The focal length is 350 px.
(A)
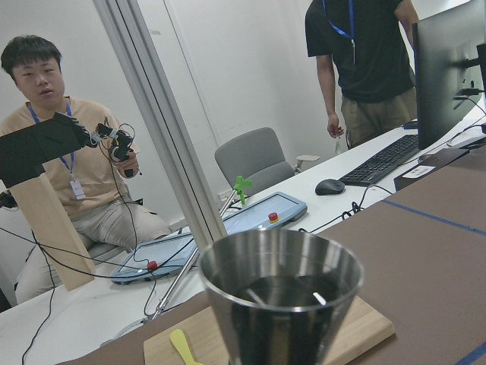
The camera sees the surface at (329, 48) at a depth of 1.78 m.
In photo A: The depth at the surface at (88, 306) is 1.06 m.
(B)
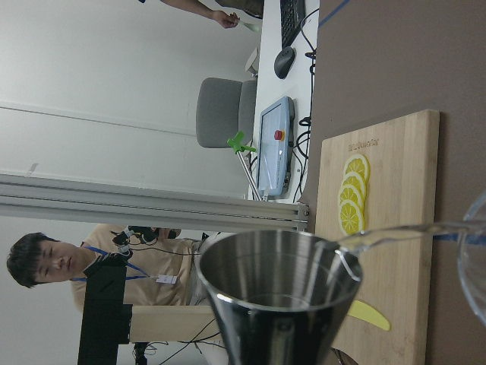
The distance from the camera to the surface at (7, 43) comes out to 2.31 m.
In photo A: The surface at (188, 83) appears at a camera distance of 2.54 m.
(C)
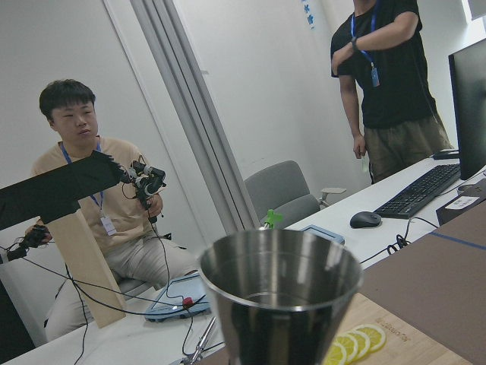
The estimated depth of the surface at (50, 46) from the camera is 2.23 m.
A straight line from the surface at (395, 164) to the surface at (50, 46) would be 2.20 m long.
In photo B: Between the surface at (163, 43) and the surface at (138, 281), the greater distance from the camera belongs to the surface at (163, 43).
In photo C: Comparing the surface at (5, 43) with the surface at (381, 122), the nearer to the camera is the surface at (381, 122).
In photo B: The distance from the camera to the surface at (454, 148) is 0.38 m.
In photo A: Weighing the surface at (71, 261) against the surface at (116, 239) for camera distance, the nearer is the surface at (71, 261).
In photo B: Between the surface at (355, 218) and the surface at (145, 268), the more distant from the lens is the surface at (145, 268).
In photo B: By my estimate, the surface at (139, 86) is 2.54 m from the camera.
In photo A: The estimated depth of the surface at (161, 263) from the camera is 1.09 m.
